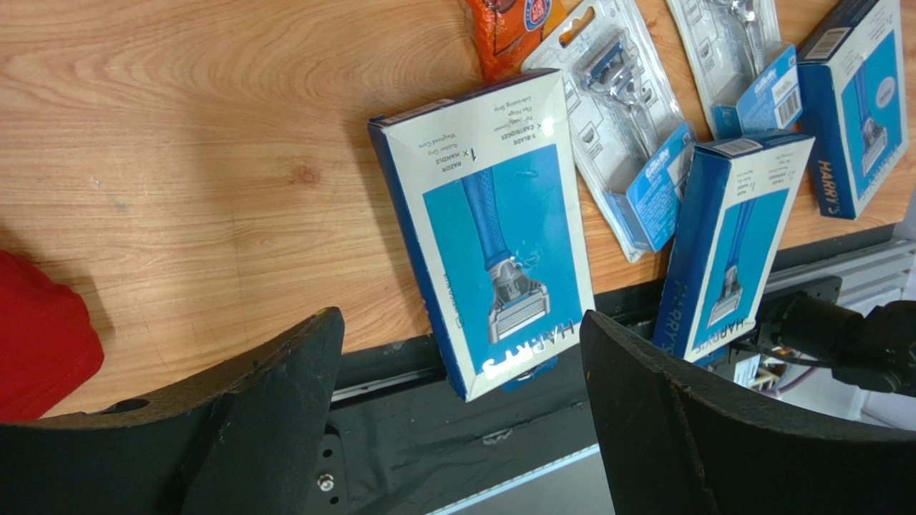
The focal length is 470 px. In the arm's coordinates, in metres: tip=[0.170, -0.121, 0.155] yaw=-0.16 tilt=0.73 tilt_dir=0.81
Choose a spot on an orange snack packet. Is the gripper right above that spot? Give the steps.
Orange snack packet: at (513, 23)
Going straight down, the gripper lands at: (350, 228)
Gap right in the image ≈ 0.096 m
Gap up in the image ≈ 0.117 m
Image right, in the arm's axes = (cos(yaw), sin(yaw)) = (cos(-0.16), sin(-0.16)) = (0.987, -0.159)
Image up, in the arm's axes = (-sin(yaw), cos(yaw)) = (0.159, 0.987)
Move = gap right × image right + gap up × image up = 0.096 × (0.987, -0.159) + 0.117 × (0.159, 0.987) = (0.113, 0.100) m
New position = tip + move = (0.170, -0.121) + (0.113, 0.100) = (0.283, -0.021) m
Distance to move = √(0.113² + 0.100²) = 0.151 m
Lined up (within 0.02 m)? 0.151 ≥ 0.02, so no
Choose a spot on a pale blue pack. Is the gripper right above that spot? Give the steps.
Pale blue pack: at (748, 169)
Going straight down, the gripper lands at: (350, 228)
Gap right in the image ≈ 0.280 m
Gap up in the image ≈ 0.032 m
Image right, in the arm's axes = (cos(yaw), sin(yaw)) = (cos(-0.16), sin(-0.16)) = (0.987, -0.159)
Image up, in the arm's axes = (-sin(yaw), cos(yaw)) = (0.159, 0.987)
Move = gap right × image right + gap up × image up = 0.280 × (0.987, -0.159) + 0.032 × (0.159, 0.987) = (0.281, -0.013) m
New position = tip + move = (0.170, -0.121) + (0.281, -0.013) = (0.451, -0.134) m
Distance to move = √(0.281² + (-0.013)²) = 0.281 m
Lined up (within 0.02 m)? 0.281 ≥ 0.02, so no
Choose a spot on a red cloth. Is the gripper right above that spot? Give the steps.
Red cloth: at (52, 356)
Going straight down, the gripper lands at: (350, 228)
Gap right in the image ≈ -0.143 m
Gap up in the image ≈ -0.041 m
Image right, in the arm's axes = (cos(yaw), sin(yaw)) = (cos(-0.16), sin(-0.16)) = (0.987, -0.159)
Image up, in the arm's axes = (-sin(yaw), cos(yaw)) = (0.159, 0.987)
Move = gap right × image right + gap up × image up = -0.143 × (0.987, -0.159) + (-0.041) × (0.159, 0.987) = (-0.148, -0.018) m
New position = tip + move = (0.170, -0.121) + (-0.148, -0.018) = (0.022, -0.139) m
Distance to move = √((-0.148)² + (-0.018)²) = 0.149 m
Lined up (within 0.02 m)? 0.149 ≥ 0.02, so no
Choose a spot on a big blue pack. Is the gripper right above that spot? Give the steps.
Big blue pack: at (475, 149)
Going straight down, the gripper lands at: (350, 228)
Gap right in the image ≈ 0.064 m
Gap up in the image ≈ 0.047 m
Image right, in the arm's axes = (cos(yaw), sin(yaw)) = (cos(-0.16), sin(-0.16)) = (0.987, -0.159)
Image up, in the arm's axes = (-sin(yaw), cos(yaw)) = (0.159, 0.987)
Move = gap right × image right + gap up × image up = 0.064 × (0.987, -0.159) + 0.047 × (0.159, 0.987) = (0.071, 0.036) m
New position = tip + move = (0.170, -0.121) + (0.071, 0.036) = (0.241, -0.085) m
Distance to move = √(0.071² + 0.036²) = 0.080 m
Lined up (within 0.02 m)? 0.080 ≥ 0.02, so no
